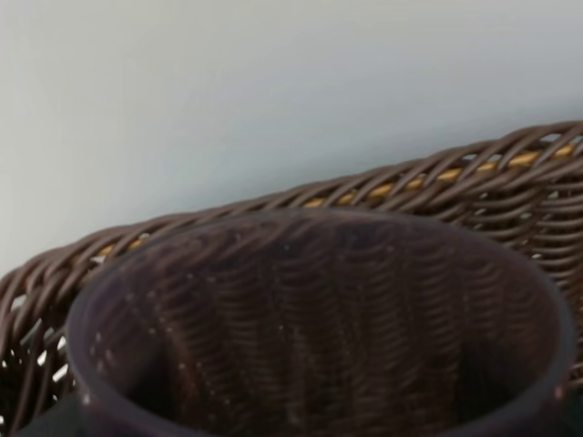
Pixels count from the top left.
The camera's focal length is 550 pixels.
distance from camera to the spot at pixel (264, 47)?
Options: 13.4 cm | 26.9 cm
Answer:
26.9 cm
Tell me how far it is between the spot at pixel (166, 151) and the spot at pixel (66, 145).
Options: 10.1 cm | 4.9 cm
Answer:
4.9 cm
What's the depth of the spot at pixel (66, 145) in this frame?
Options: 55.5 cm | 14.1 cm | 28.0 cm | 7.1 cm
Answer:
28.0 cm
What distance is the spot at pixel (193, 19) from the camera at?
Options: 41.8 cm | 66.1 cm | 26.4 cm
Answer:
26.4 cm
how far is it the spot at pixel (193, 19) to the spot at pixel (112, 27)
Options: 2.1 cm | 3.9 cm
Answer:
3.9 cm
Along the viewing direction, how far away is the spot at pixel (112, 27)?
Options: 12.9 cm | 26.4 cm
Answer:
26.4 cm
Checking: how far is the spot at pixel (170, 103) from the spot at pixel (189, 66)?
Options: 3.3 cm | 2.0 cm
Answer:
2.0 cm
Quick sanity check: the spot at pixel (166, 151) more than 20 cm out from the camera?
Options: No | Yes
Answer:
Yes
